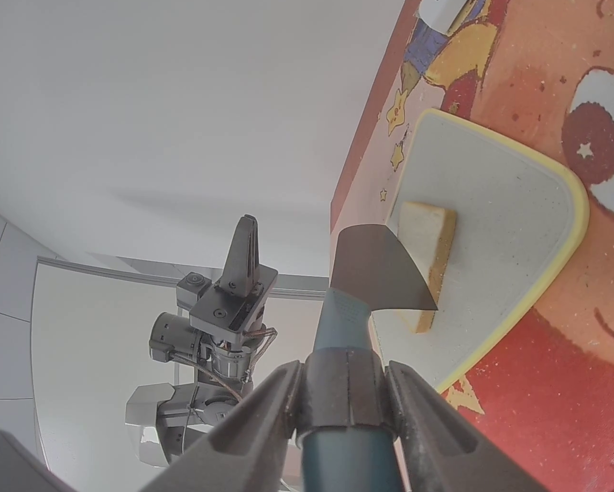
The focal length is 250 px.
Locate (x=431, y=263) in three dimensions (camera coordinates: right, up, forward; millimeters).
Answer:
(91, -13, 169)

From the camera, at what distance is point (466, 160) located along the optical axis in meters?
0.143

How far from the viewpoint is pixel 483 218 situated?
5.00 inches

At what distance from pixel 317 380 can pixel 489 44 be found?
8.87 inches

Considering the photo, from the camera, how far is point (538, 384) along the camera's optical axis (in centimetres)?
7.7

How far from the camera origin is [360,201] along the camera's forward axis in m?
0.439

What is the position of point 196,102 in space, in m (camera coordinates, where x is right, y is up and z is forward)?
(-0.250, 0.308, 0.482)

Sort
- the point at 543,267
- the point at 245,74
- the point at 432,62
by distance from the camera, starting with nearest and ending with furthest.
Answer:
the point at 543,267 < the point at 432,62 < the point at 245,74

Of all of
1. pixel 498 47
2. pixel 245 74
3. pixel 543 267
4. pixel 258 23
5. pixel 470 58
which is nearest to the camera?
pixel 543 267

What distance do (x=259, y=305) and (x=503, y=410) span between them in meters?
0.210

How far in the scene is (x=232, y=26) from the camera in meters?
0.330

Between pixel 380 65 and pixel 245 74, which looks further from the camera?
pixel 245 74

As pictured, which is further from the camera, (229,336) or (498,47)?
(229,336)

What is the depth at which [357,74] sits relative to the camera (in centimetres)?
39.7

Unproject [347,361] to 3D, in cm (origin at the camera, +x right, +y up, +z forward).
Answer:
(1.3, -3.9, 7.8)

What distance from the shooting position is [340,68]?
0.390 m

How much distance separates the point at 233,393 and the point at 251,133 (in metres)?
0.529

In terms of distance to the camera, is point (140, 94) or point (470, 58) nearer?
point (470, 58)

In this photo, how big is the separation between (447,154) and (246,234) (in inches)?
6.91

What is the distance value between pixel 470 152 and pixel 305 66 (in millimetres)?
387

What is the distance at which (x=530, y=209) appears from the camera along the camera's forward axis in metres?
0.092

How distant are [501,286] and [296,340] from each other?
62.6 centimetres

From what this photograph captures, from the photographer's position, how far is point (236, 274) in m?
0.221
